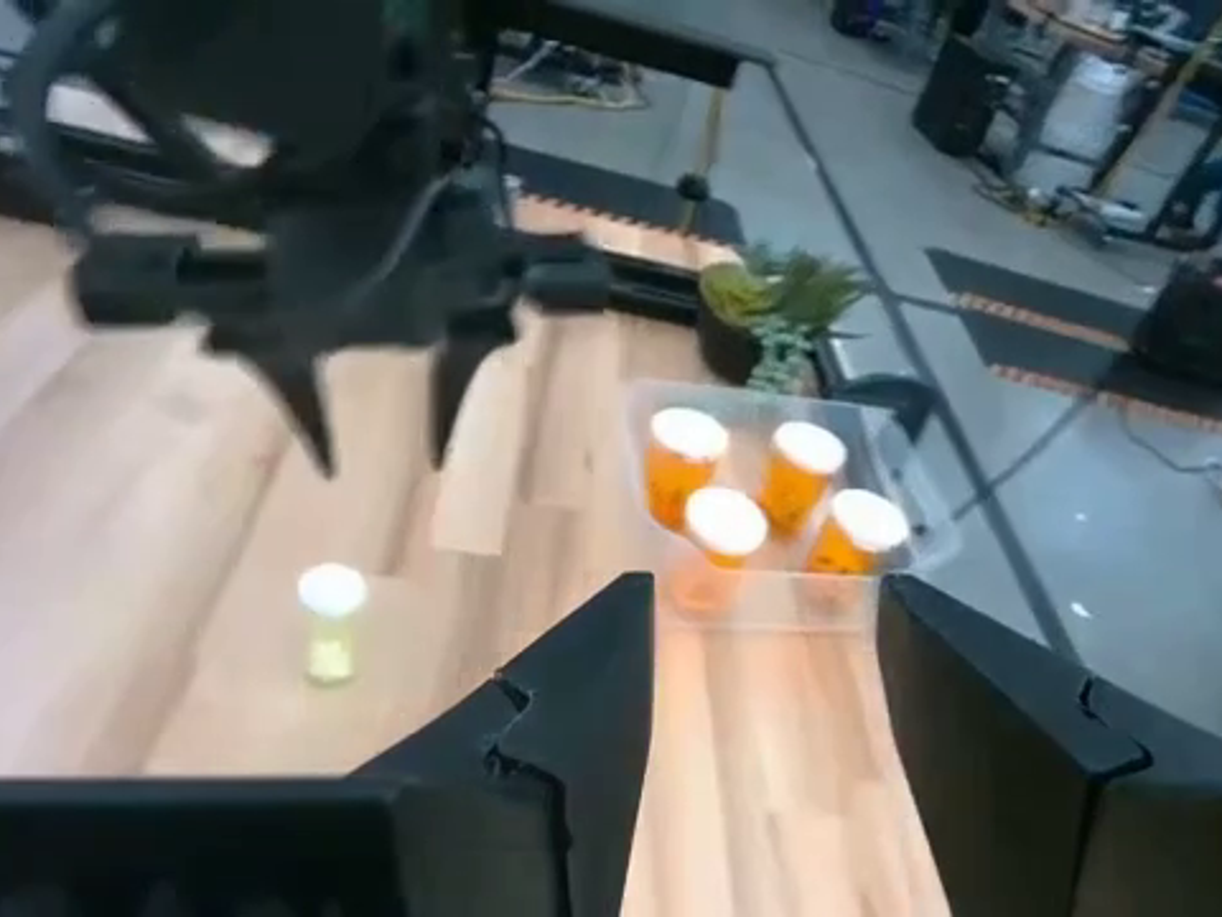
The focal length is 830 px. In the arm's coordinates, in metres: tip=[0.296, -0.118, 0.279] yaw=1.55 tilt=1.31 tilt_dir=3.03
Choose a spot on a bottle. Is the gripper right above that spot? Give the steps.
Bottle: pixel (329, 584)
Spot straight below the gripper: below the image
Gap right in the image ≈ -0.111 m
Gap up in the image ≈ 0.184 m
Image right, in the arm's axes = (cos(yaw), sin(yaw)) = (cos(1.55), sin(1.55)) = (0.021, 1.000)
Image up, in the arm's axes = (-sin(yaw), cos(yaw)) = (-1.000, 0.021)
Move = gap right · image right + gap up · image up = -0.111 · (0.021, 1.000) + 0.184 · (-1.000, 0.021) = (-0.186, -0.107) m
New position = tip + move = (0.296, -0.118) + (-0.186, -0.107) = (0.110, -0.225) m
Distance to move = √((-0.186)² + (-0.107)²) = 0.215 m
Lined up (within 0.02 m)? 0.215 ≥ 0.02, so no
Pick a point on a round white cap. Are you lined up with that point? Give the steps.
Round white cap: pixel (686, 429)
Spot straight below the gripper: below the image
Gap right in the image ≈ 0.044 m
Gap up in the image ≈ 0.344 m
Image right, in the arm's axes = (cos(yaw), sin(yaw)) = (cos(1.55), sin(1.55)) = (0.021, 1.000)
Image up, in the arm's axes = (-sin(yaw), cos(yaw)) = (-1.000, 0.021)
Move = gap right · image right + gap up · image up = 0.044 · (0.021, 1.000) + 0.344 · (-1.000, 0.021) = (-0.343, 0.051) m
New position = tip + move = (0.296, -0.118) + (-0.343, 0.051) = (-0.047, -0.067) m
Distance to move = √((-0.343)² + 0.051²) = 0.347 m
Lined up (within 0.02 m)? 0.347 ≥ 0.02, so no
